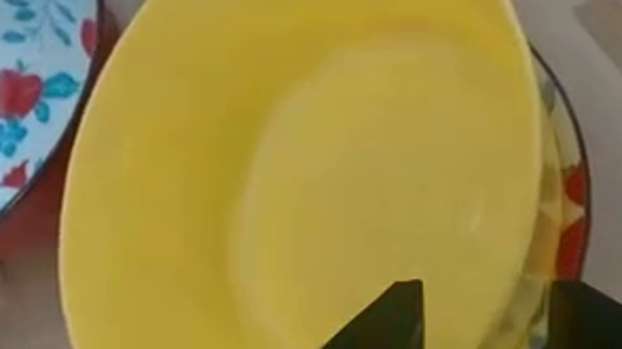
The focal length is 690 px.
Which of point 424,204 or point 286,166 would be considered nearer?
point 424,204

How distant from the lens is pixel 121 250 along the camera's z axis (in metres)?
0.171

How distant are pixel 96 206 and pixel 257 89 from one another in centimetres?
4.8

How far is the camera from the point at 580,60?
200 mm

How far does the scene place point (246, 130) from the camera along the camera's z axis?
0.185 m

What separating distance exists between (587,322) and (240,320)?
10.9 cm

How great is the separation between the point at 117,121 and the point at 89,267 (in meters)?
0.035

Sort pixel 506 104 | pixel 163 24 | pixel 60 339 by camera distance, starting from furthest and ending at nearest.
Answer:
pixel 60 339, pixel 163 24, pixel 506 104

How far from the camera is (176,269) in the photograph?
17.7 cm

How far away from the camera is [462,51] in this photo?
15.3 cm

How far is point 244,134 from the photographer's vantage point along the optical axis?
18.6cm

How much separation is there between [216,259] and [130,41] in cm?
5.7

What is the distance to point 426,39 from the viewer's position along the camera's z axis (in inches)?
6.26

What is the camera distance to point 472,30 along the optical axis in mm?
145

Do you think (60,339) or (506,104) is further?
(60,339)

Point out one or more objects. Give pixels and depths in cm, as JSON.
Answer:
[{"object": "patterned bowl", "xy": [574, 193], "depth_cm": 12.8}, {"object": "yellow bowl", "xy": [320, 170], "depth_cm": 17.6}]

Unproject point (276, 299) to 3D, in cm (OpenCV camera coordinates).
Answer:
(-0.8, 3.2, 17.7)

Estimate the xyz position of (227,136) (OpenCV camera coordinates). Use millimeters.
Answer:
(-21, -10, 185)
